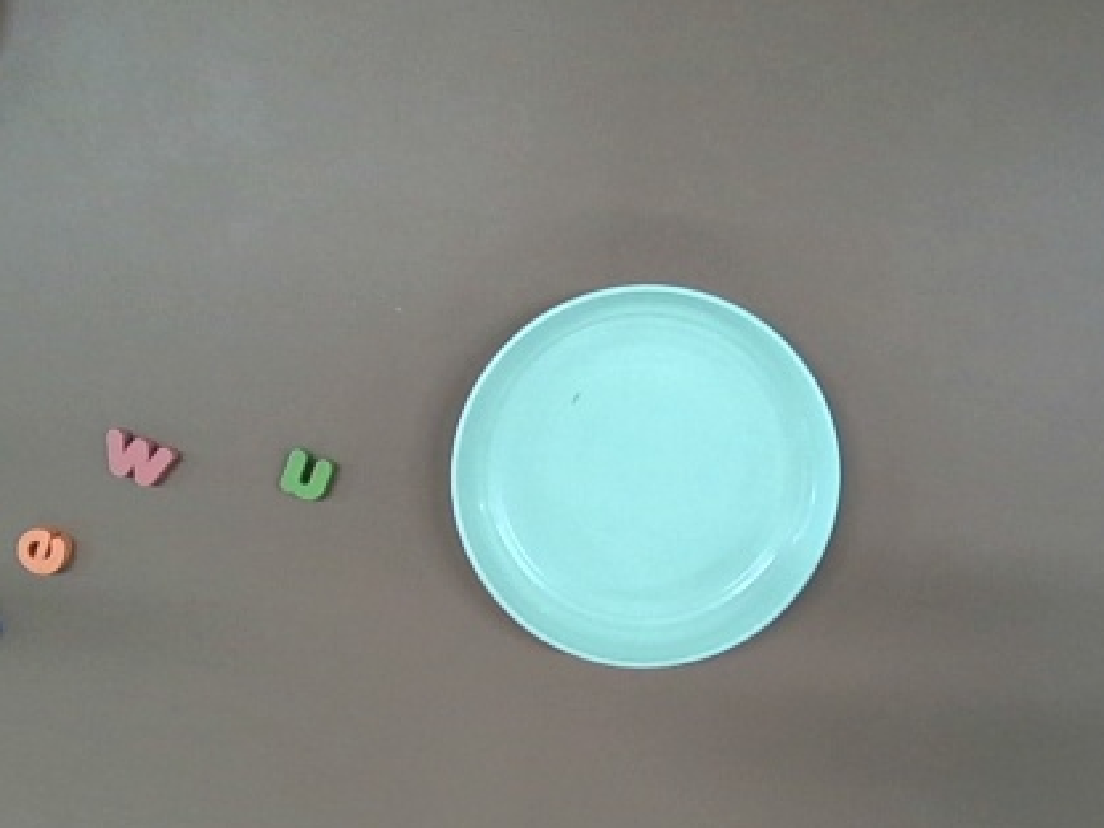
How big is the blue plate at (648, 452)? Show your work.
Real size ≈ 19.9 cm
Edge pixels: (455, 514), (835, 438)
Size in pixels = sqrt((835 - 455)^2 + (514 - 438)^2) = 388 px
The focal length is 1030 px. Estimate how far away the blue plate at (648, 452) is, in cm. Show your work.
Distance from the camera = focal length * real size / size in pixels = 1030 * 19.9 / 388 = 52.8 cm
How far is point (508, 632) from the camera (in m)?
0.57
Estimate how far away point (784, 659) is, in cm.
56.9
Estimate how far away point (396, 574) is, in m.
0.56
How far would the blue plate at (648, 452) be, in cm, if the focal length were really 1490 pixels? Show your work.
Distance from the camera = focal length * real size / size in pixels = 1490 * 19.9 / 388 = 76.4 cm
